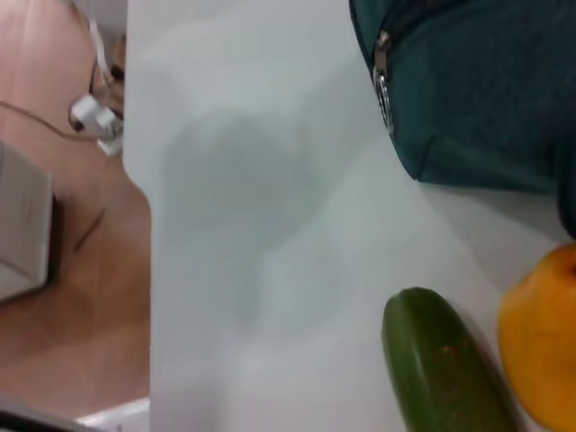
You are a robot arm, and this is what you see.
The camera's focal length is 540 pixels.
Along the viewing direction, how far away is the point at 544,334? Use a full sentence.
The point at 544,334 is at a depth of 21.3 centimeters.

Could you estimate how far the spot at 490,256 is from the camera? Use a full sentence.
The spot at 490,256 has a depth from the camera of 28.8 centimeters.

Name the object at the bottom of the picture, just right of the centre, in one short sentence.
It looks like a cucumber.

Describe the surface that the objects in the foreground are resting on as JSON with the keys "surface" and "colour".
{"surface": "tabletop", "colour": "white"}

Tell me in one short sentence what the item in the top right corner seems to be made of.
It seems to be made of fabric, with a metal zip pull.

